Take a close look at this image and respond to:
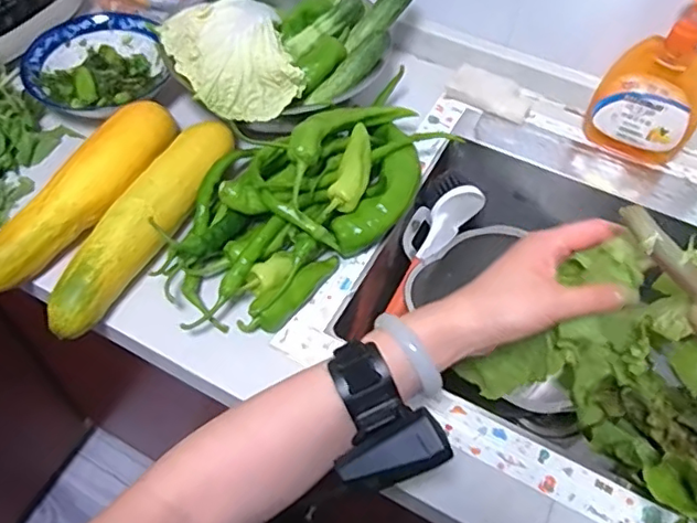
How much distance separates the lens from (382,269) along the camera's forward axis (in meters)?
0.694

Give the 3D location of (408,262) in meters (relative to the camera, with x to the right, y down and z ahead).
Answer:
(0.070, 0.001, 0.723)

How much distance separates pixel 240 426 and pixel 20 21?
23.70 inches

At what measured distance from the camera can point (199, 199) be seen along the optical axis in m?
0.615

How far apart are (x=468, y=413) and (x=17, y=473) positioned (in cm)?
69.8

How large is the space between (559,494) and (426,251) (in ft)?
0.972

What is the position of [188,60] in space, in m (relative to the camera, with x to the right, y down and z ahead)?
(-0.168, -0.210, 0.639)

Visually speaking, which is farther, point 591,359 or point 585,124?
point 585,124

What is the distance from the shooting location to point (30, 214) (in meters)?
0.563

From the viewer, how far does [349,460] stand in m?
0.393

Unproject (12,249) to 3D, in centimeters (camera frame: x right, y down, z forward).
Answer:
(-30.6, -1.0, 55.1)

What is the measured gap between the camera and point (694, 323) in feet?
1.316

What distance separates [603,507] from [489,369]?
0.140 m

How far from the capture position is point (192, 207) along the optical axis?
614 millimetres

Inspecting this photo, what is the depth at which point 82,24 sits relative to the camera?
29.27 inches

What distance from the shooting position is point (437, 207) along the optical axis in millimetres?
699

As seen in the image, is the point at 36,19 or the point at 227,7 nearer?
the point at 227,7

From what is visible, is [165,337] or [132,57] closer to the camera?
[165,337]

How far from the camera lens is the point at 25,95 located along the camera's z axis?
2.201ft

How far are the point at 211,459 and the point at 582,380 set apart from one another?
0.299 m

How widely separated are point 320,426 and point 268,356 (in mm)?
185

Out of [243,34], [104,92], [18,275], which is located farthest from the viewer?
[104,92]

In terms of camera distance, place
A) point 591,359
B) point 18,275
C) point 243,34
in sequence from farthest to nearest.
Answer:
point 243,34, point 18,275, point 591,359
